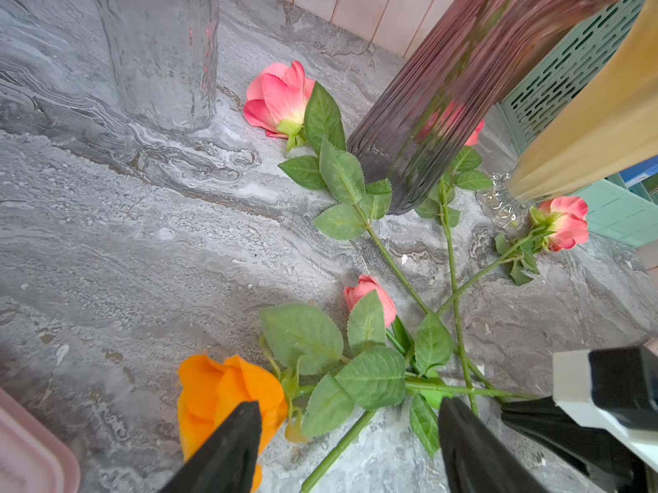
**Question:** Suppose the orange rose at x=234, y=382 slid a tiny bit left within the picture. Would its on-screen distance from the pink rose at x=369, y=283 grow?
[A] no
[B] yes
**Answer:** [B]

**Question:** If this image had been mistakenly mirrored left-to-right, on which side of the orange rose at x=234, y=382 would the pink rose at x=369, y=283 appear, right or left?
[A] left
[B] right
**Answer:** [A]

